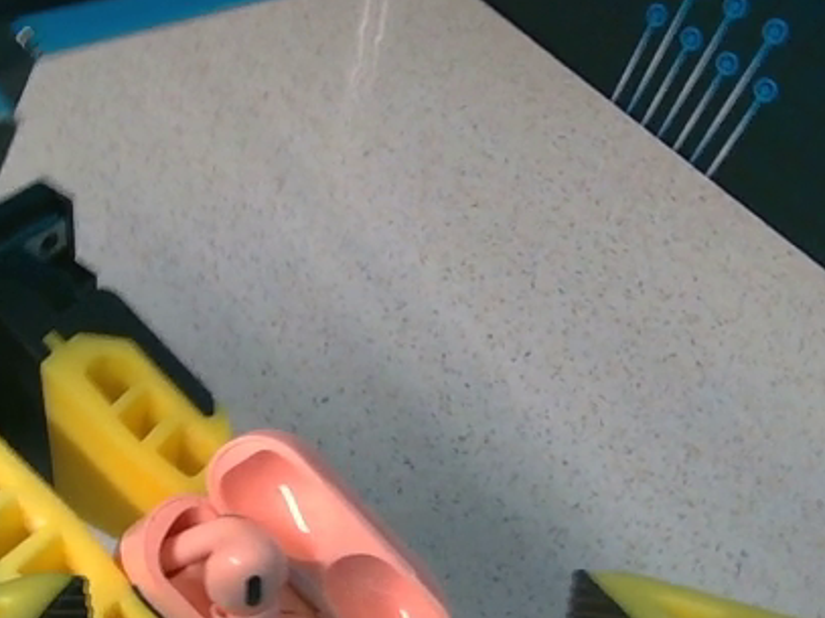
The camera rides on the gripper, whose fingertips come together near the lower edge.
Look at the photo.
Prompt: Where is the open pink charging case located at <335, 584> left-right relative to the gripper fingers, and how far? (in cm) Number only. Count right as positive.
Response: +0.2

